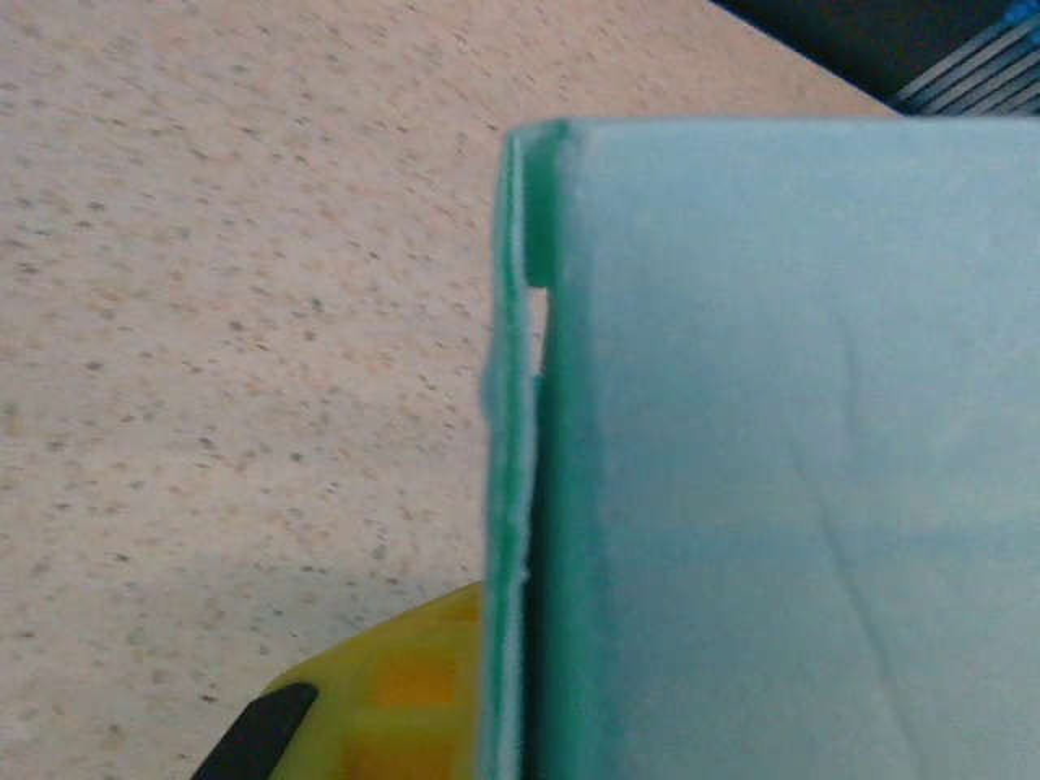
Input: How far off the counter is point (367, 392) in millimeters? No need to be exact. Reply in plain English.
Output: Point (367, 392) is 0 mm above the counter.
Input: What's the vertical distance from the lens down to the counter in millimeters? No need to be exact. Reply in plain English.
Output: The lens's height over the counter is 199 mm.
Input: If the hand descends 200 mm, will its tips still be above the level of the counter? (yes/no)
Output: No.
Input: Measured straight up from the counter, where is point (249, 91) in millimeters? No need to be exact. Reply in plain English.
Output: Point (249, 91) is 0 mm above the counter.
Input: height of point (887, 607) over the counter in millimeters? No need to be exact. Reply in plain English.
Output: Point (887, 607) is 174 mm above the counter.
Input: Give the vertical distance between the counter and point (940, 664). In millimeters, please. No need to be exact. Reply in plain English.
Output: Point (940, 664) is 176 mm above the counter.
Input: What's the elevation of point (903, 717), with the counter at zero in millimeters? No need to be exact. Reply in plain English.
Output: Measured up from the counter, point (903, 717) is at 175 mm.
